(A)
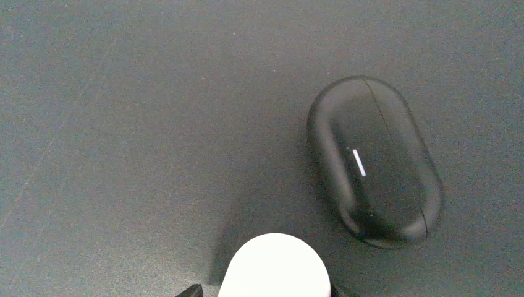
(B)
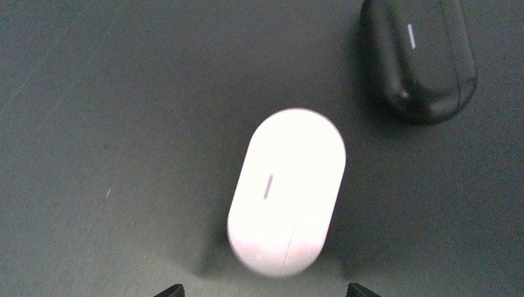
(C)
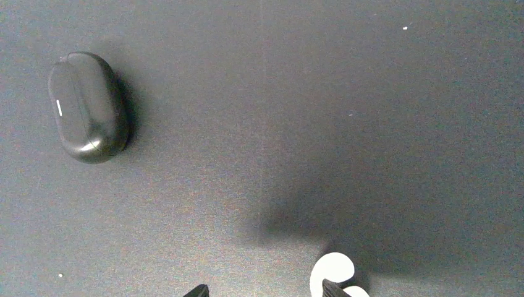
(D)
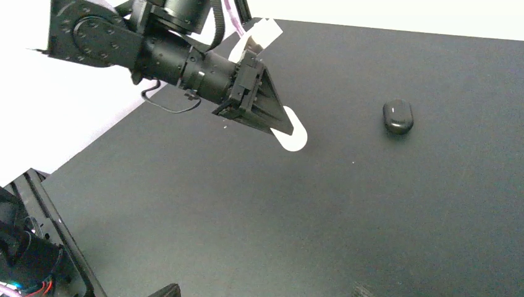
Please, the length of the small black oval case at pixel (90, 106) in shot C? 2.6 inches.
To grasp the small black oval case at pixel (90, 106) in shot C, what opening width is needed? 1.4 inches.
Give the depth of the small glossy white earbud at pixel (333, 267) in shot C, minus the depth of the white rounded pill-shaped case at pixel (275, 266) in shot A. 0.9 inches.
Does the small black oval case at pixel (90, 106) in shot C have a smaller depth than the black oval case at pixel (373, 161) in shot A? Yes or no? No.
